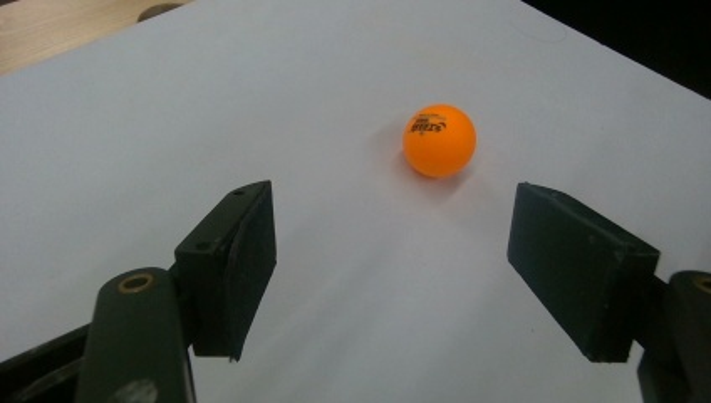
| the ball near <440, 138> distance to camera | 187 millimetres |
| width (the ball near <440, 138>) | 38 millimetres |
